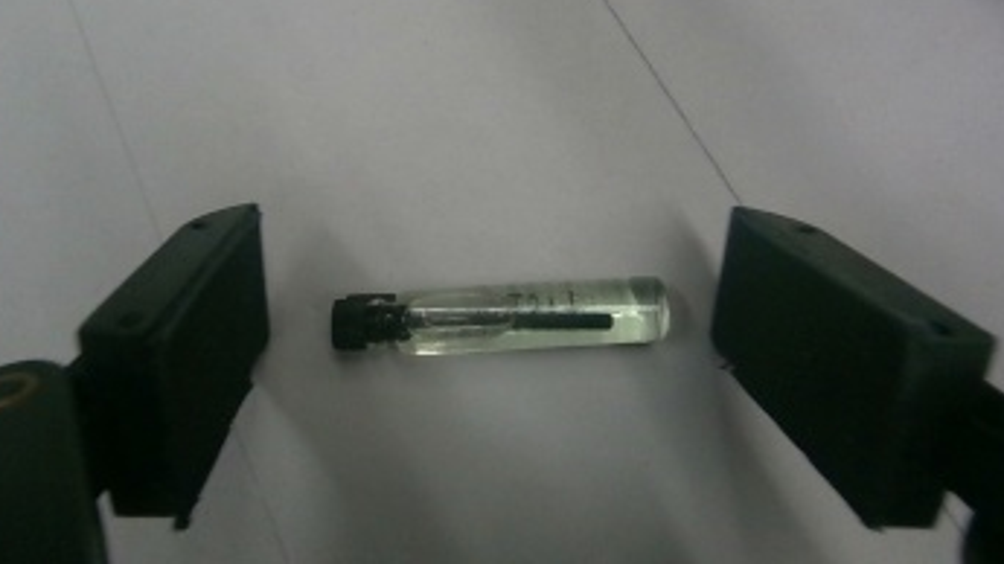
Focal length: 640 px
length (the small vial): 53 millimeters
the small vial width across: 11 millimeters
